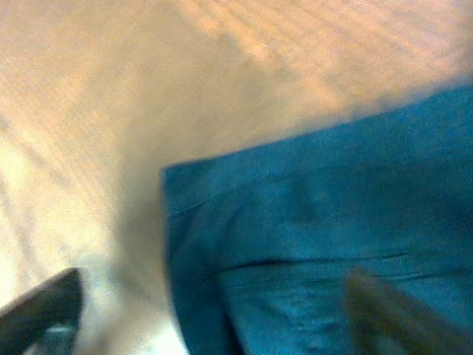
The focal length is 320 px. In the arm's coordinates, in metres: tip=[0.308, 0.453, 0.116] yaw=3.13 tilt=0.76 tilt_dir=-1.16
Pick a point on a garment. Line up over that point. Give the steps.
Garment: pixel (387, 193)
Where the gripper would land: (278, 276)
Error right in the picture ≈ 0.066 m
Error up in the picture ≈ 0.048 m
Picture right, in the arm's axes = (cos(yaw), sin(yaw)) = (cos(3.13), sin(3.13)) = (-1.000, 0.012)
Picture up, in the arm's axes = (-sin(yaw), cos(yaw)) = (-0.012, -1.000)
Move = error right × picture right + error up × picture up = 0.066 × (-1.000, 0.012) + 0.048 × (-0.012, -1.000) = (-0.067, -0.047) m
Target = tip + move = (0.308, 0.453) + (-0.067, -0.047) = (0.241, 0.406) m
Distance to move = √((-0.067)² + (-0.047)²) = 0.082 m
Lined up to begin with (within 0.02 m)? 0.082 ≥ 0.02, so no
